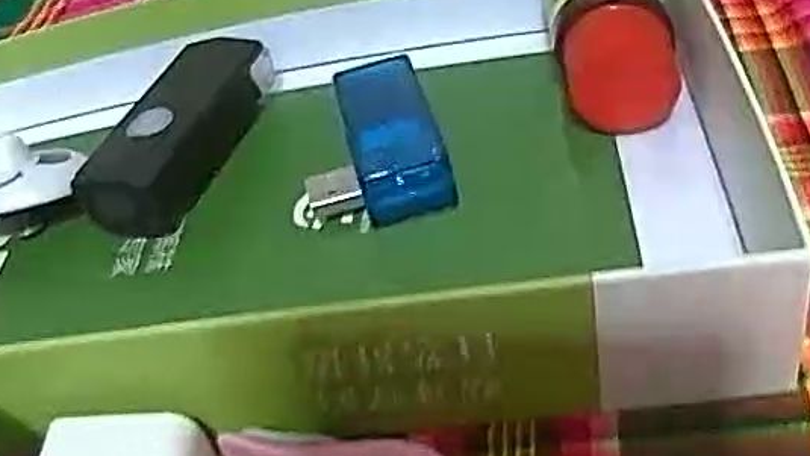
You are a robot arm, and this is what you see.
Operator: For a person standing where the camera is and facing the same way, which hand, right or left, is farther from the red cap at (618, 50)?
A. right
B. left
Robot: B
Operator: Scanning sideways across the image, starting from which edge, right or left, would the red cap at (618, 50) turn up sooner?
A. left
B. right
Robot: B
